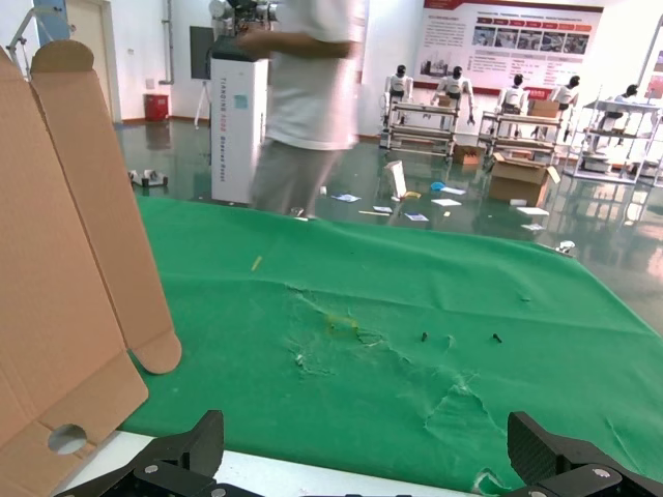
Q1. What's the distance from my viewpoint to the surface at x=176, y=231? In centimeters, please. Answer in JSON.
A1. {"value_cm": 71.0}

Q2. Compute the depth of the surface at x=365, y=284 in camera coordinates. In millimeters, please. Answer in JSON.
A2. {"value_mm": 581}

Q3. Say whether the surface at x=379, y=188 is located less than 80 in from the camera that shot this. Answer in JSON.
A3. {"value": false}

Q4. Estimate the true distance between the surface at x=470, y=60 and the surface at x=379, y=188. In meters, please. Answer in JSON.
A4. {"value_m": 2.688}

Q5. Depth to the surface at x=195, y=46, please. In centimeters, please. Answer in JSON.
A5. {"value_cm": 603.9}

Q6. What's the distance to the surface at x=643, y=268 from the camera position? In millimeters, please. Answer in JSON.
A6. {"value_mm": 2671}

